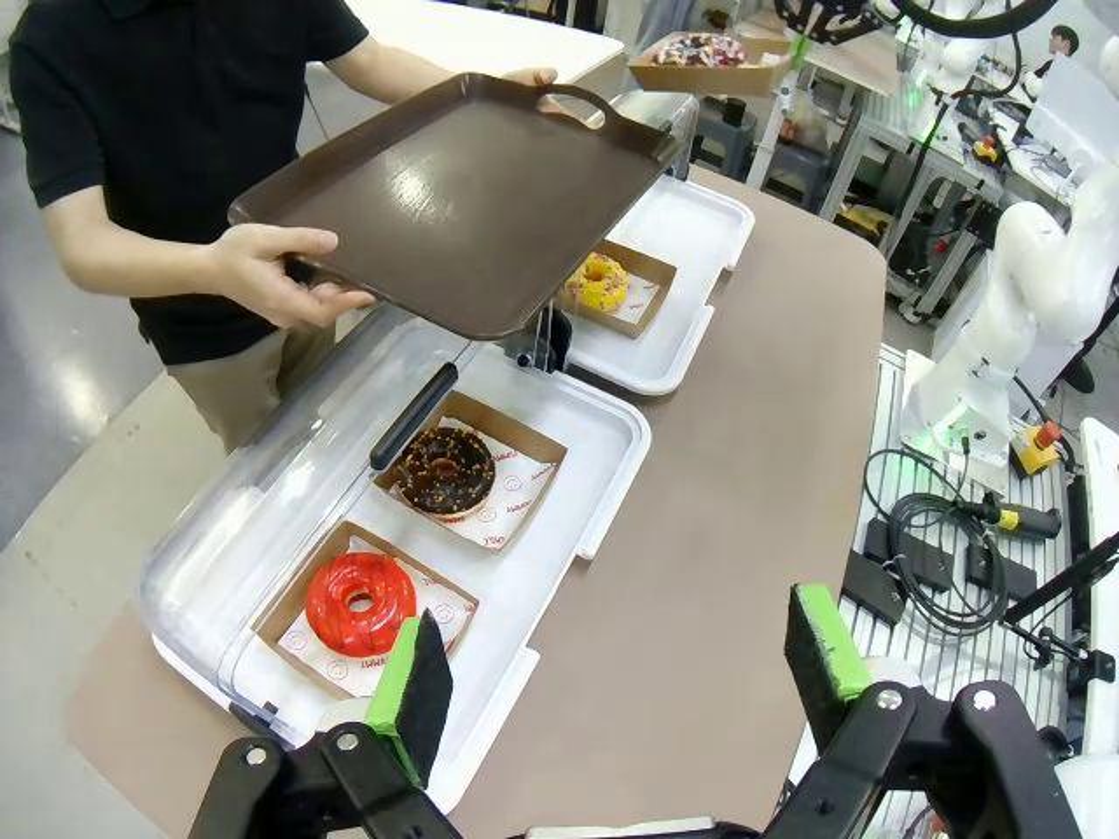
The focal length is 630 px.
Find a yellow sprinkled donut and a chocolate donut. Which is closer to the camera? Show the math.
Yellow sprinkled donut: pixel (600, 284), depth ≈ 75.1 cm
Chocolate donut: pixel (444, 472), depth ≈ 57.6 cm
Comparison: 57.6 < 75.1
Closer: chocolate donut
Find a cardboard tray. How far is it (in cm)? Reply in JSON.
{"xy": [752, 79], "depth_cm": 49.4}
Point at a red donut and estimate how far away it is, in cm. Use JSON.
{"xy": [352, 581], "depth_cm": 49.2}
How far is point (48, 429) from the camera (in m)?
1.379
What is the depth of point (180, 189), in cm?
52.4
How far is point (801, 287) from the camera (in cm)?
86.7
